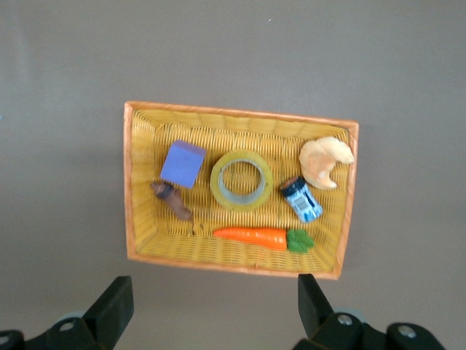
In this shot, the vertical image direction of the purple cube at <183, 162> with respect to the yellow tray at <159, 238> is up.
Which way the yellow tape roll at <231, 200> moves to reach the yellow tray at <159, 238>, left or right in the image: left.
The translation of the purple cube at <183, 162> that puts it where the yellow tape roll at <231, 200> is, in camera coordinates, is 8 centimeters to the right, 7 centimeters down and 4 centimeters forward.
